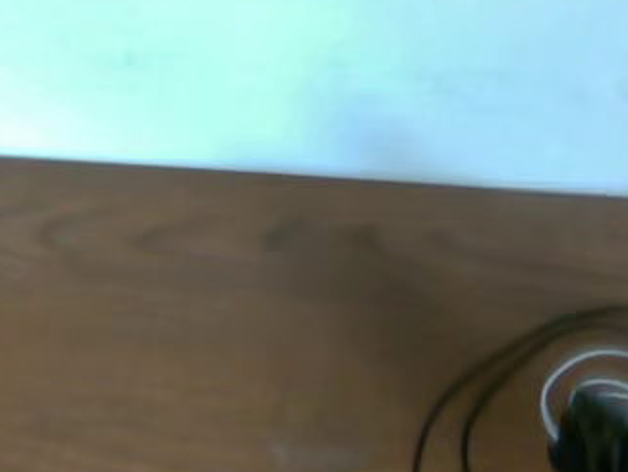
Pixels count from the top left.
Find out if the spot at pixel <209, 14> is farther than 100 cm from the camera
No
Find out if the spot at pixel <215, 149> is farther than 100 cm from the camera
No
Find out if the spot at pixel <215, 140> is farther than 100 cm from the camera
No
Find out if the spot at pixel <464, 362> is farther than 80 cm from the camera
No
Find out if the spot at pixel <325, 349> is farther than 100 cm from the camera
No
